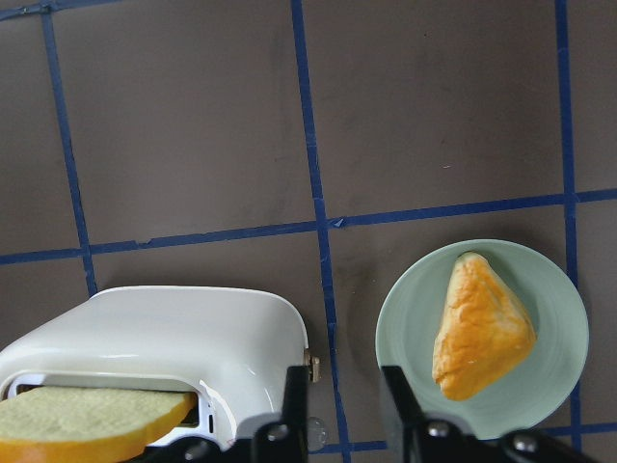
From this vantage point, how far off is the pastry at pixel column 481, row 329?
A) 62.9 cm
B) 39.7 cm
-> B)
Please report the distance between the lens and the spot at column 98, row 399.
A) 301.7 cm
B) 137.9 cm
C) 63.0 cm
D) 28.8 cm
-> D)
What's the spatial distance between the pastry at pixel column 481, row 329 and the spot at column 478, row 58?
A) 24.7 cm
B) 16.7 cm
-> A)
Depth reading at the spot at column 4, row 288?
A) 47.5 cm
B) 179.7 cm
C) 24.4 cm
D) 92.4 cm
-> A)
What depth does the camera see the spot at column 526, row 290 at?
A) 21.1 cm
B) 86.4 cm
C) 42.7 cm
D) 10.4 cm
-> C)
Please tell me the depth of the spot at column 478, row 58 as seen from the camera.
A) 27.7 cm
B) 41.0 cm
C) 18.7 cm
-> B)
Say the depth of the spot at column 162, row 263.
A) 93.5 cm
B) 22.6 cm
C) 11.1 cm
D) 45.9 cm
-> D)
